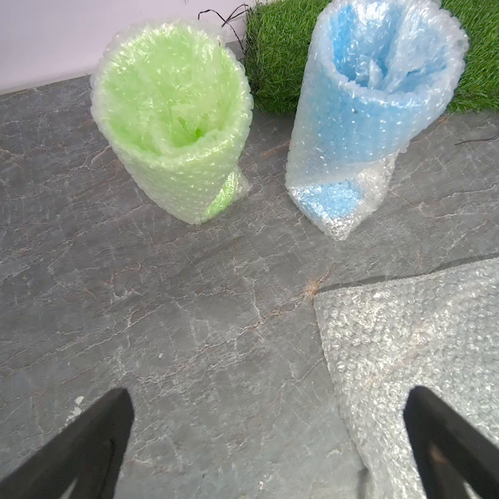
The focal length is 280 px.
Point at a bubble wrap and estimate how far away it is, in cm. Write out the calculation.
Location: (384, 66)
Endpoints: (299, 102), (424, 127)
Size in the image = sqrt((424 - 299)^2 + (127 - 102)^2) = 127 px
Real size: about 8.4 cm
Distance = focal length * real size / size in the image = 280 * 8.4 / 127 = 18.5 cm
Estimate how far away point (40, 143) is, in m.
0.374
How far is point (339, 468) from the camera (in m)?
0.251
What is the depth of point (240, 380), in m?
0.276
